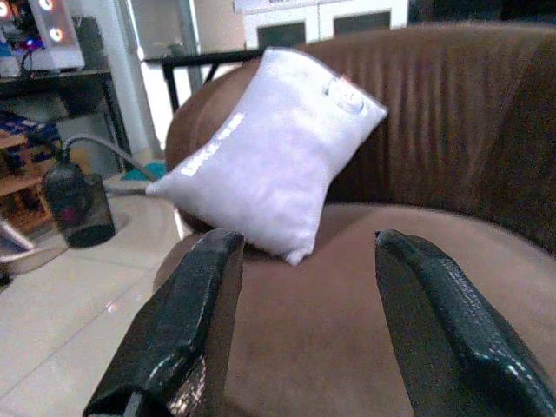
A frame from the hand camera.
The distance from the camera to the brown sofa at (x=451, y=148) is 0.665m.
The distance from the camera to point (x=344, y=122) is 0.617m.
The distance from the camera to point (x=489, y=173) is 0.632m.
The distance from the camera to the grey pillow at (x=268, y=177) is 0.518m.
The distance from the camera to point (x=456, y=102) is 0.659m.
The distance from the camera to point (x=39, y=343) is 0.974m.
